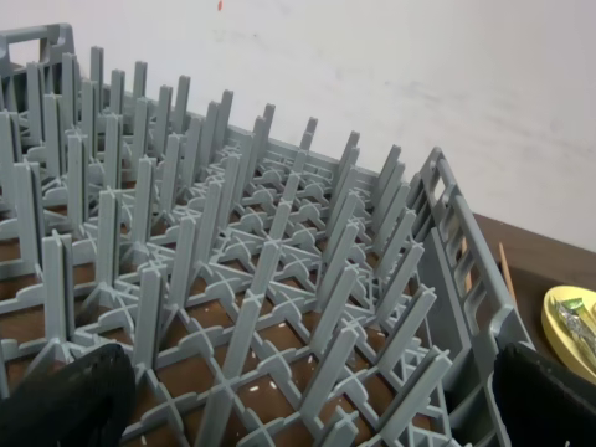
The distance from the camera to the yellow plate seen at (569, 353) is 15 inches.
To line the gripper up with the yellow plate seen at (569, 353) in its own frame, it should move 10 inches to the right and 8 inches down.
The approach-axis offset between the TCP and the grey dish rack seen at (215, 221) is 8 inches.
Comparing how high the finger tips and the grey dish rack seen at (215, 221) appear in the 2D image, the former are lower.
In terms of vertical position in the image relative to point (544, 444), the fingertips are further up.
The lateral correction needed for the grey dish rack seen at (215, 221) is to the left.
